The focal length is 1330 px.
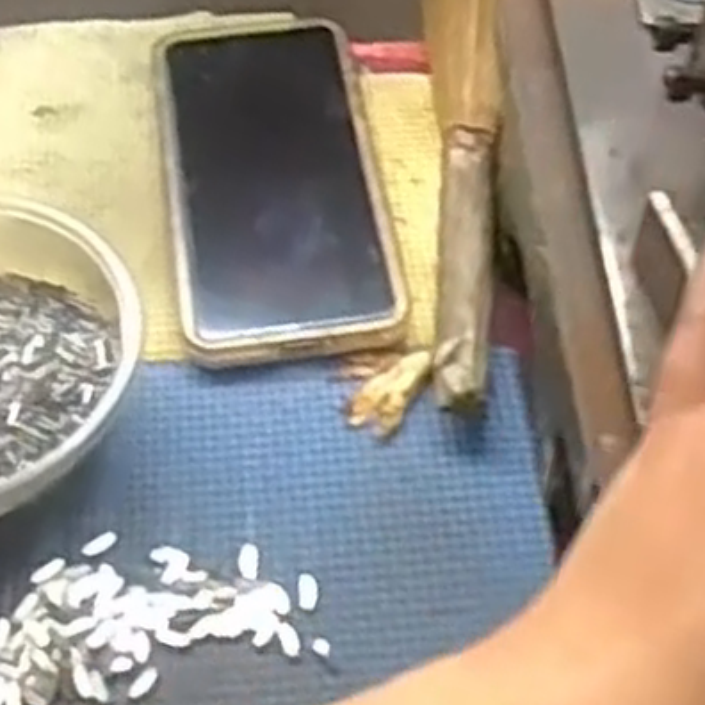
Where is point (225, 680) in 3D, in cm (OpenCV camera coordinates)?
(-3.6, 9.3, 38.1)

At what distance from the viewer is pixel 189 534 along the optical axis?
1.339 ft

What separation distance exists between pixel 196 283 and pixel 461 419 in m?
0.102

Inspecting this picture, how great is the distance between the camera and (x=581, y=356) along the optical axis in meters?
0.374

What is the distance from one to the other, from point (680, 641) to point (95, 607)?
0.655 ft

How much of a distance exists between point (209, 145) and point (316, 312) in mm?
88

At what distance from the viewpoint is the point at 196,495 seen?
41.7 cm

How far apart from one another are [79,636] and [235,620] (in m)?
0.045

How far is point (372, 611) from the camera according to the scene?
396 mm

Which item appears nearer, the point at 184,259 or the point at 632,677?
the point at 632,677

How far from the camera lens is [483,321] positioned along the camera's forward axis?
432mm

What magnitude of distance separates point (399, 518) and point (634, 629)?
6.50 inches

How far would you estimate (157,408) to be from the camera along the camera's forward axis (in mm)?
436

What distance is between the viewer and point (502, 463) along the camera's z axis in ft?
1.398

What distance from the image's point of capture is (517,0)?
46.1cm

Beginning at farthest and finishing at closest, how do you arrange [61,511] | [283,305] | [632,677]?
[283,305], [61,511], [632,677]

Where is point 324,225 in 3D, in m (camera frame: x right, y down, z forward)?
(-0.010, -0.046, 0.473)

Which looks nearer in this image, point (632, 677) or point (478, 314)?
point (632, 677)

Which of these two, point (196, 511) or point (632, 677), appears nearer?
point (632, 677)

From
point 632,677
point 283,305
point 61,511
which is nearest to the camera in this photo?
point 632,677

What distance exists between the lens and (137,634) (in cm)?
38.9

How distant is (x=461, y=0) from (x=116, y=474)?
248 mm

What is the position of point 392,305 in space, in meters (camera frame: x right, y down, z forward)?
(0.013, -0.016, 0.449)
